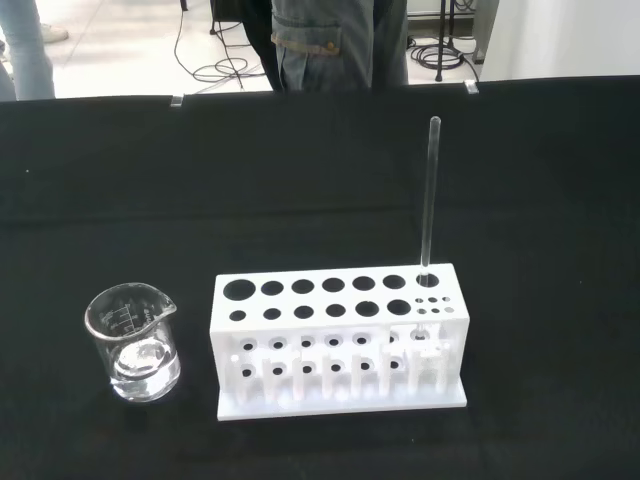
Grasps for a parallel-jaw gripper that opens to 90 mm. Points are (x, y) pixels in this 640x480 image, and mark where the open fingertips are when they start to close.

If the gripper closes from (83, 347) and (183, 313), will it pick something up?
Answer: Yes

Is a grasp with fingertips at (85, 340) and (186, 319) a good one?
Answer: Yes

